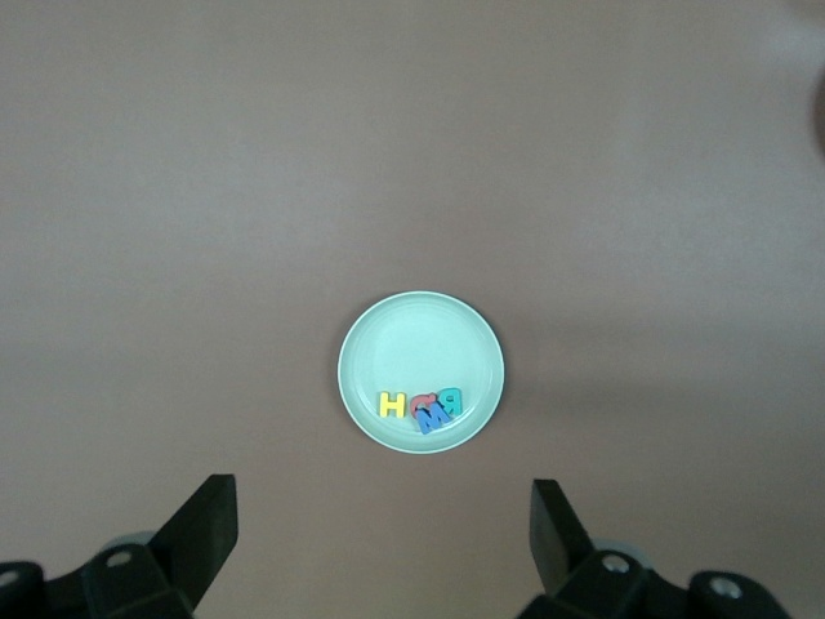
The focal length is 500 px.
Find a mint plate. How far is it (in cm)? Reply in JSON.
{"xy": [413, 337], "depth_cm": 61.7}
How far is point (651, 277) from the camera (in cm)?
61.6
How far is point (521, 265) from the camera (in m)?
0.614
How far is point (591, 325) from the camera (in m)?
0.623
